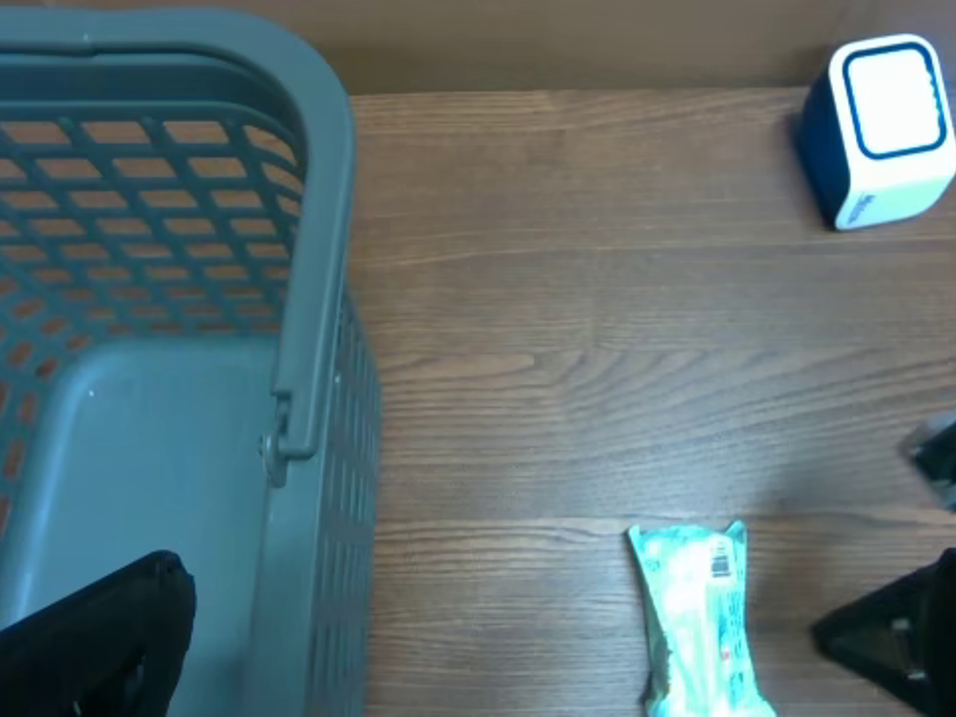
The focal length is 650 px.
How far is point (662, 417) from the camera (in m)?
0.480
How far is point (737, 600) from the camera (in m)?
0.412
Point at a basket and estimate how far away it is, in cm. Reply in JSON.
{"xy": [138, 385], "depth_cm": 47.9}
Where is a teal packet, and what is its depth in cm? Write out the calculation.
Pixel: (690, 558)
Edges: (645, 627), (744, 617)
Size in pixels = √((744 − 645)² + (627 − 617)²) = 100 px
Actual size ≈ 6.3 cm
Depth = focal length × actual size / size in pixels = 650 × 6.3 / 100 = 41.0 cm
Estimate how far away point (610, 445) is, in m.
0.473
